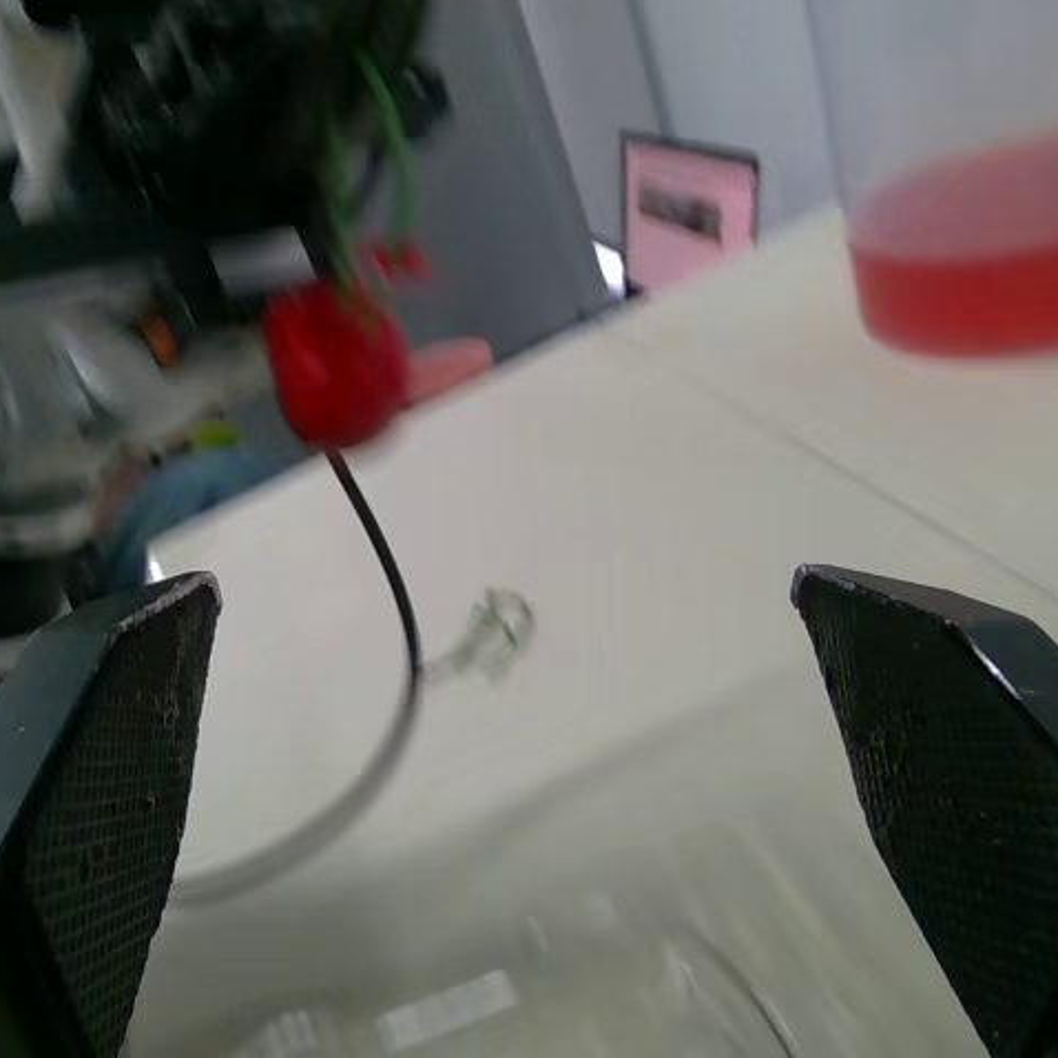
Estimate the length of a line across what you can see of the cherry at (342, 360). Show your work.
True span ≈ 2.6 cm
Endpoints: (275, 383), (401, 341)
Span in pixels = √((401 − 275)² + (383 − 341)²) = 133 px
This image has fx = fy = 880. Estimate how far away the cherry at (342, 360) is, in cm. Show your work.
Depth = focal length × true span ÷ span in pixels = 880 × 2.6 ÷ 133 = 17.2 cm
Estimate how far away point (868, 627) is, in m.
0.088
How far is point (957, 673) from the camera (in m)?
0.072
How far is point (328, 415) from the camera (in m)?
0.166
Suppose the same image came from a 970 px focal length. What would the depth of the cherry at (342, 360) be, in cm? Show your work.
Depth = focal length × true span ÷ span in pixels = 970 × 2.6 ÷ 133 = 19.0 cm
